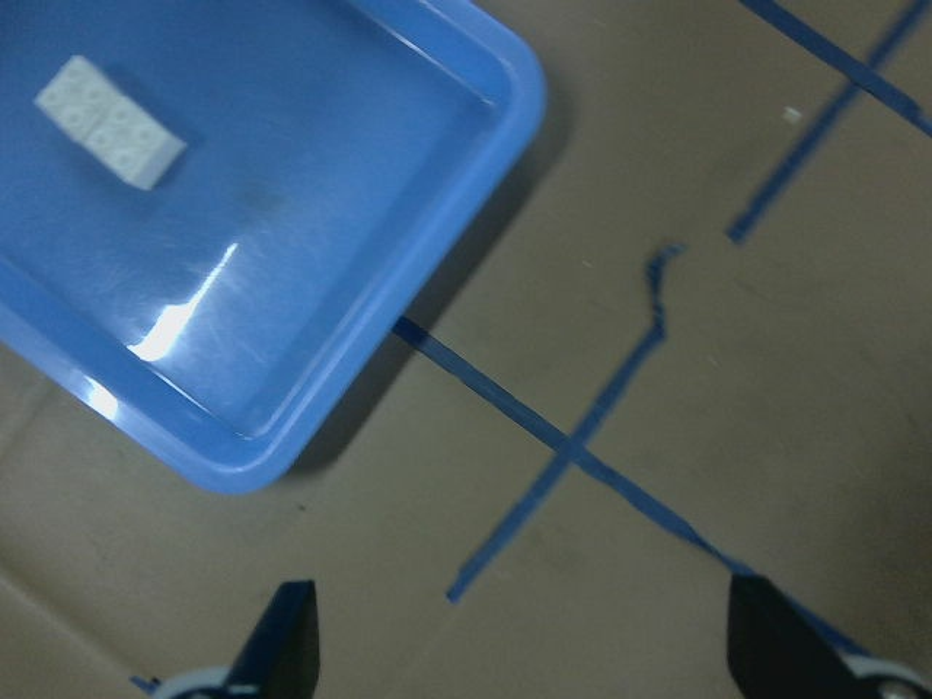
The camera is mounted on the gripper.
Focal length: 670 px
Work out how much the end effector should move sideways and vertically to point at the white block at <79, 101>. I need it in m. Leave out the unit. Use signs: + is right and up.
[-0.217, +0.170]

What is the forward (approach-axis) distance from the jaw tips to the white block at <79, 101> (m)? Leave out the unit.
0.208

